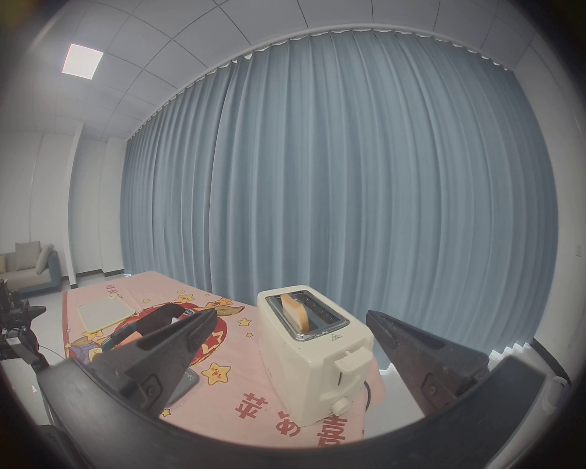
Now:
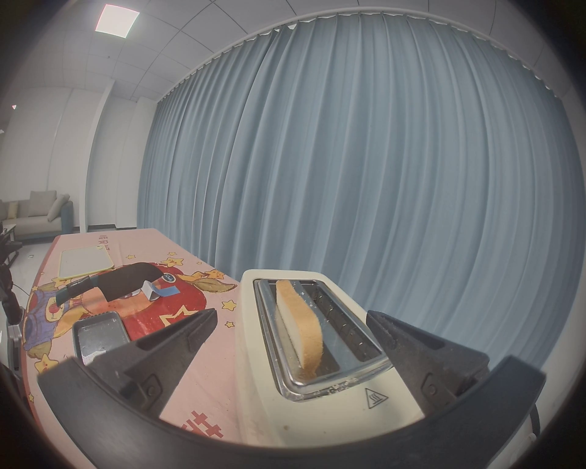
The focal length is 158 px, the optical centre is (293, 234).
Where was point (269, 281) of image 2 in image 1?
[275, 296]
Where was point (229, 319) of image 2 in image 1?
[248, 331]
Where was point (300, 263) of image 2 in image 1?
[291, 277]
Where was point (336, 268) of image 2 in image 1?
[322, 276]
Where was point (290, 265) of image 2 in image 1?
[282, 281]
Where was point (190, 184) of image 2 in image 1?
[175, 221]
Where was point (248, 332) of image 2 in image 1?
[274, 323]
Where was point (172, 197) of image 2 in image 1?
[158, 235]
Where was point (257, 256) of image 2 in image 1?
[250, 279]
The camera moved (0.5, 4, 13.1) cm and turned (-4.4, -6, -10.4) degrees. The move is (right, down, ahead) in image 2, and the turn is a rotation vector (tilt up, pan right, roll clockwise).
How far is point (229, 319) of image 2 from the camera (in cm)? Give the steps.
Match in image 1: (248, 331)
Lens distortion: too large to triangulate
Depth by eye ≈ 29.5 cm
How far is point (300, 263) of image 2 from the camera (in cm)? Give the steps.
Match in image 1: (291, 277)
Lens distortion: small
Without the rotation = (291, 277) rotated by (4.4, 6, 10.4) degrees = (301, 265)
Shift in y = 265 - 263 = 2 px, too small to triangulate
Depth by eye ≈ 90.6 cm
